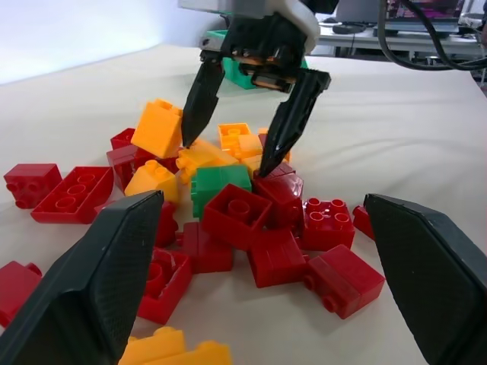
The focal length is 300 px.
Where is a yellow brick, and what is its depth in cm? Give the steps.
Location: (157, 132)
Edges: (150, 151), (172, 106)
Apparent size = √((172 − 150)² + (151 − 106)²) = 50 px
Actual size ≈ 4.0 cm
Depth = focal length × actual size / apparent size = 300 × 4.0 / 50 = 24.0 cm
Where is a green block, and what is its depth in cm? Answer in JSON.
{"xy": [208, 182], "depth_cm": 20.2}
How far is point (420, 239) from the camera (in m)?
0.07
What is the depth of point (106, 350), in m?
0.06
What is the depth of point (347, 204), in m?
0.24
